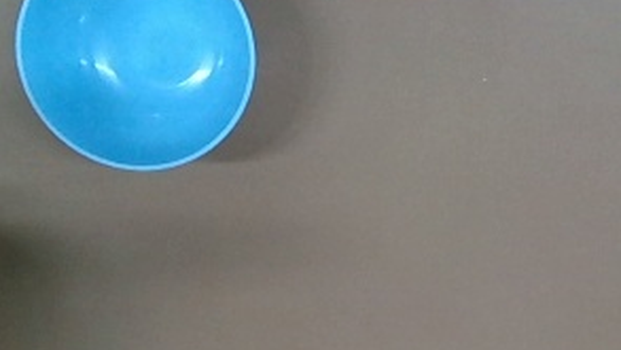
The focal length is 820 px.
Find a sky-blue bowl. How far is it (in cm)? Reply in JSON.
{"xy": [134, 43], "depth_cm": 50.8}
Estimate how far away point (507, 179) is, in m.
0.548
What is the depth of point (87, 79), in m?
0.497
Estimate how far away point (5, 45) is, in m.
0.518
